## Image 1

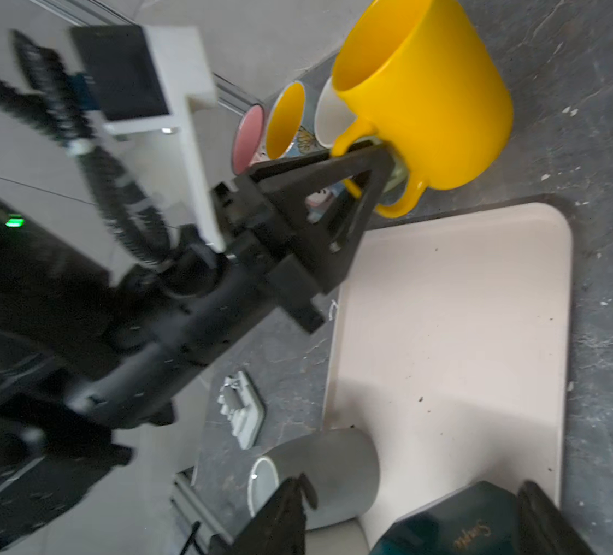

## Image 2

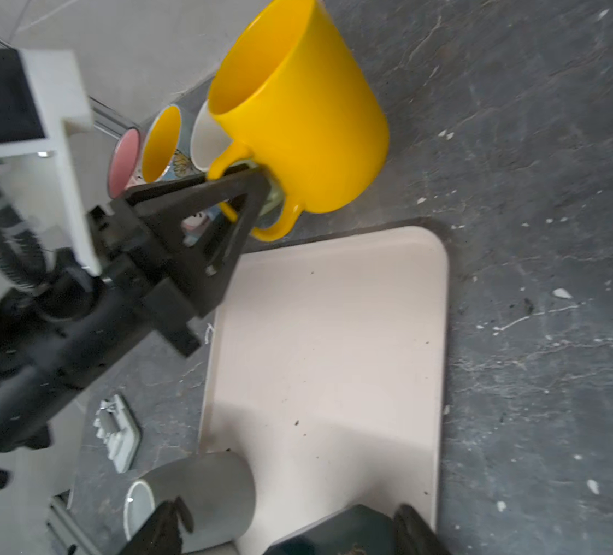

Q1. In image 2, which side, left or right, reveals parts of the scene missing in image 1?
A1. Right

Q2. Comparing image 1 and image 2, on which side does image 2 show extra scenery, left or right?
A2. Right

